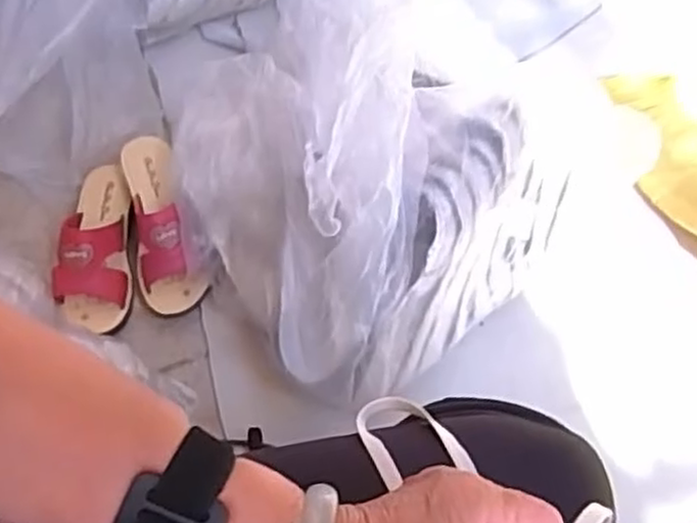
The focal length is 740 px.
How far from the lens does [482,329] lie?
89.3 centimetres

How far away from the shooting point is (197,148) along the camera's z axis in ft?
2.719

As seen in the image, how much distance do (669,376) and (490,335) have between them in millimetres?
204

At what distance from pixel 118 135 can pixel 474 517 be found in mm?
797

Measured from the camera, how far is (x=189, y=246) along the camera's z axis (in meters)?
0.847

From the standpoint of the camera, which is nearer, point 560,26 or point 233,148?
point 233,148

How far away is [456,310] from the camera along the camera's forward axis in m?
0.794

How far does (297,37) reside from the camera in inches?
31.27

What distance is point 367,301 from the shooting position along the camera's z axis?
2.290ft

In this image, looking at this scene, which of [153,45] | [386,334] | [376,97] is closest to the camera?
[376,97]

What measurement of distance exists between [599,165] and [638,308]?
0.578 ft

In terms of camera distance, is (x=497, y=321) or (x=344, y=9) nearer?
(x=344, y=9)

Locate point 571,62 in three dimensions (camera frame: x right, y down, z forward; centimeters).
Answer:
(33.1, -29.5, 110.4)

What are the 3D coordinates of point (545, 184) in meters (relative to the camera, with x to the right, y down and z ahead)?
(0.222, -0.087, 0.838)

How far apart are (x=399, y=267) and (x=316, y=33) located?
0.867 ft

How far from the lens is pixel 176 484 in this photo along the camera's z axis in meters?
0.266

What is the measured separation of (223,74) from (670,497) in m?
0.675

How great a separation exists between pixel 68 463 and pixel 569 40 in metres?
1.047

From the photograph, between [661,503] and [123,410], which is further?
[661,503]

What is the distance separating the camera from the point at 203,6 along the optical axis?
1.059 metres

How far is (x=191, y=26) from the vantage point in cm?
108.2

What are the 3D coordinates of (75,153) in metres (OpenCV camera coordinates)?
(-0.352, -0.139, 0.958)

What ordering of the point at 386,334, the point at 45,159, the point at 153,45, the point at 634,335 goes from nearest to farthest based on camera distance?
the point at 386,334, the point at 634,335, the point at 45,159, the point at 153,45
